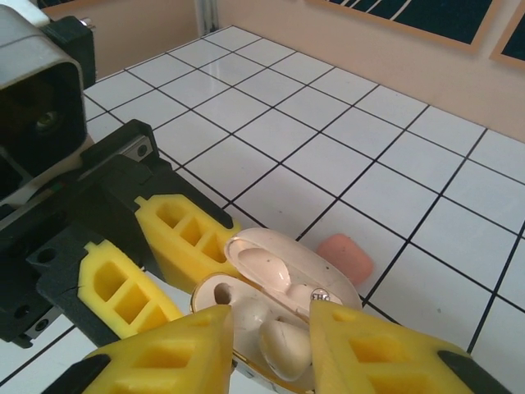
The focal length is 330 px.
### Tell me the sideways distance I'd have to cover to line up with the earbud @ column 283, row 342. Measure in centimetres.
right 0.4 cm

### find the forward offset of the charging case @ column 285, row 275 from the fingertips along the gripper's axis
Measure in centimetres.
2.0 cm

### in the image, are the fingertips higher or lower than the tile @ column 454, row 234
lower

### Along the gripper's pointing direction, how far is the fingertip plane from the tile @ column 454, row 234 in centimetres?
26.6 cm

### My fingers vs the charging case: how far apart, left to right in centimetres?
right 0.6 cm

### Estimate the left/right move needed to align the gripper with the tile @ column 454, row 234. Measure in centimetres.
right 23.2 cm

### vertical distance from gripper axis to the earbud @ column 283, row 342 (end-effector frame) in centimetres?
down 0.8 cm

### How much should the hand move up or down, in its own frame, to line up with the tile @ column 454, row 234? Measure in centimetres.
down 14.0 cm

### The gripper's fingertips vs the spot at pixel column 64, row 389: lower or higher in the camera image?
higher

